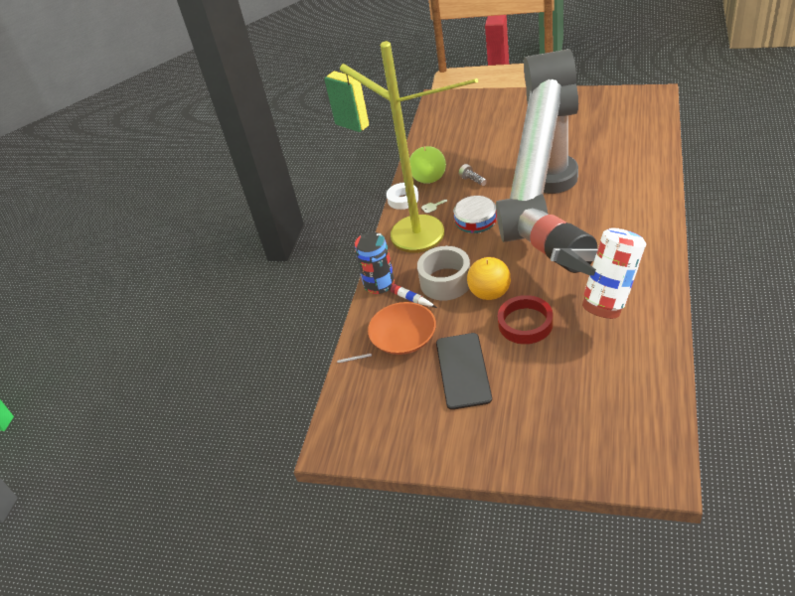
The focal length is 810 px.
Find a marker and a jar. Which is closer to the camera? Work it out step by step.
Marker: pixel (410, 295), depth ≈ 149.8 cm
Jar: pixel (613, 272), depth ≈ 128.0 cm
Compare the depths: 128.0 < 149.8
Closer to the camera: jar
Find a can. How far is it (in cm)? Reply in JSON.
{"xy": [475, 215], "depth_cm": 160.5}
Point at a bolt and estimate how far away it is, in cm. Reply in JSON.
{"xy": [470, 174], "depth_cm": 172.7}
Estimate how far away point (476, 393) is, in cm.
132.3
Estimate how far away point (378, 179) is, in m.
3.319
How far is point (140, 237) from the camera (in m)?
3.273
